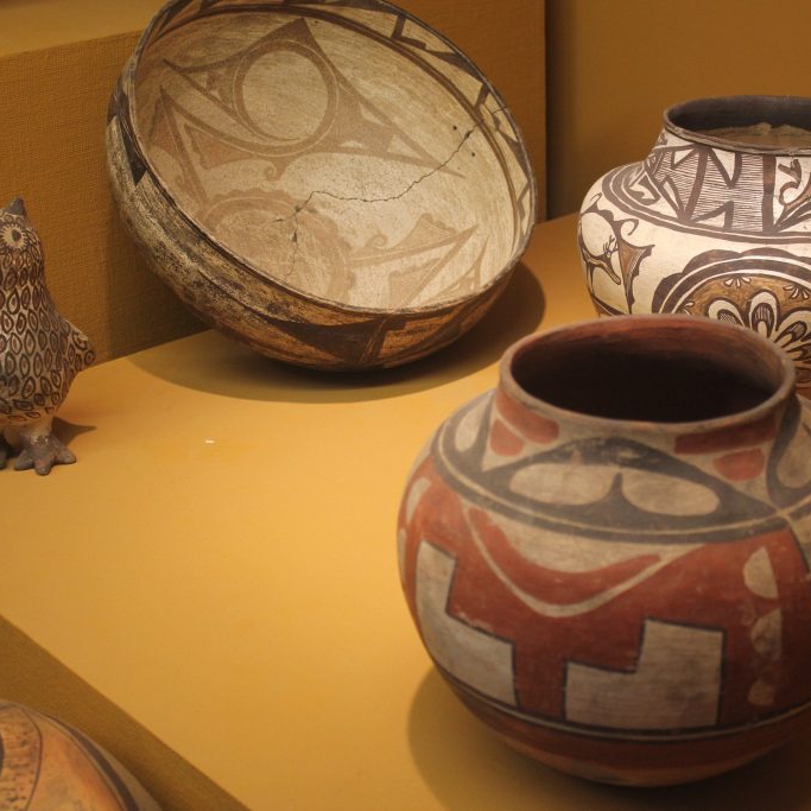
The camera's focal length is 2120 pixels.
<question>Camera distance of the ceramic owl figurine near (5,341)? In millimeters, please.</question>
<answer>1573 mm or so.</answer>
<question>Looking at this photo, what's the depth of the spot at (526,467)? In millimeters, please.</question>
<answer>The camera is 1150 mm from the spot at (526,467).</answer>
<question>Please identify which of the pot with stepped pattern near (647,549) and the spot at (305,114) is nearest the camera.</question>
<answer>Looks like the pot with stepped pattern near (647,549).</answer>
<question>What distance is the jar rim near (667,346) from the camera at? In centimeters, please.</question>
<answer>Roughly 127.5 cm from the viewpoint.</answer>
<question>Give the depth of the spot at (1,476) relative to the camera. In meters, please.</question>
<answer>1.639 m or so.</answer>
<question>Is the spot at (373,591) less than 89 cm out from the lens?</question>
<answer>no</answer>
